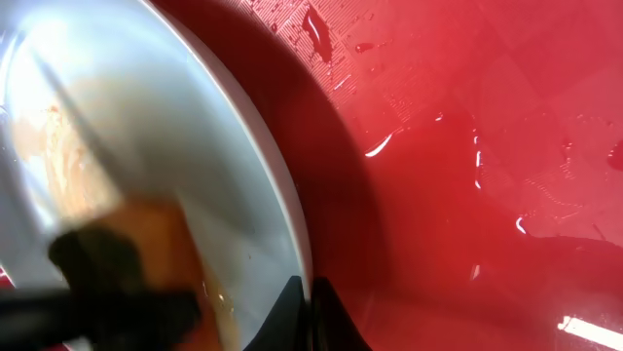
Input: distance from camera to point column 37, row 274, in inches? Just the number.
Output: 6.4
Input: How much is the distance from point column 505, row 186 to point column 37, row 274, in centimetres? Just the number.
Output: 21.4
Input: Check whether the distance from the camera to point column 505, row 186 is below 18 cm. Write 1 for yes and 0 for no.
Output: 1
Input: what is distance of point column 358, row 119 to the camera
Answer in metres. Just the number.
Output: 0.082
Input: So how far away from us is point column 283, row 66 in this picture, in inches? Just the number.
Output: 3.3
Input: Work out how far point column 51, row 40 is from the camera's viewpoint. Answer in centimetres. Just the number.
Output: 11.4
